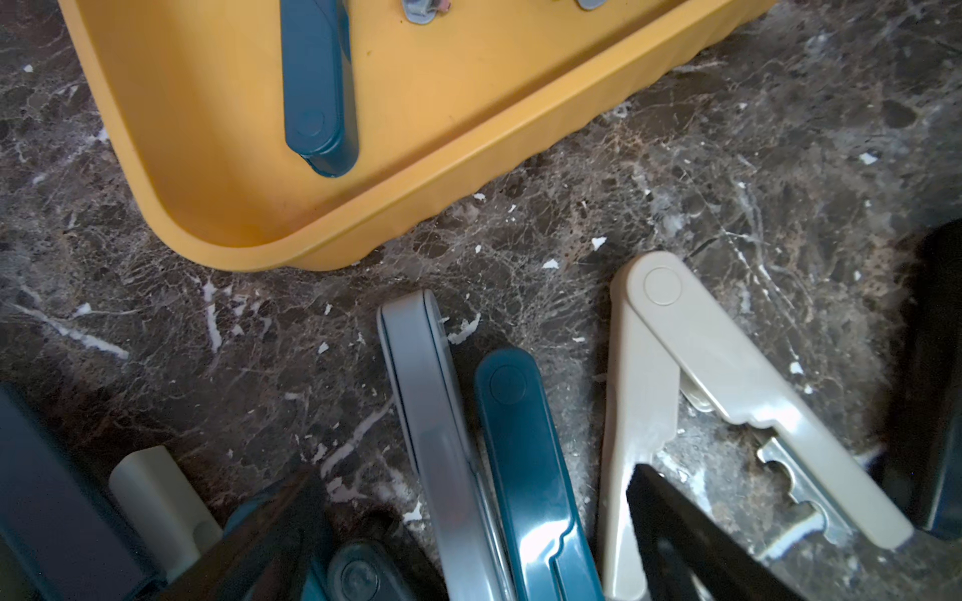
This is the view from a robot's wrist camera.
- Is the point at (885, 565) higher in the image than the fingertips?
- no
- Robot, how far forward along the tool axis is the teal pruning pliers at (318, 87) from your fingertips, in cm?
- 14.4 centimeters
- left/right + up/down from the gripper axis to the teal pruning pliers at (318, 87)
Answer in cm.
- 8.2 centimeters left, then 9.7 centimeters up
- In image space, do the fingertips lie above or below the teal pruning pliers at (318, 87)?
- below
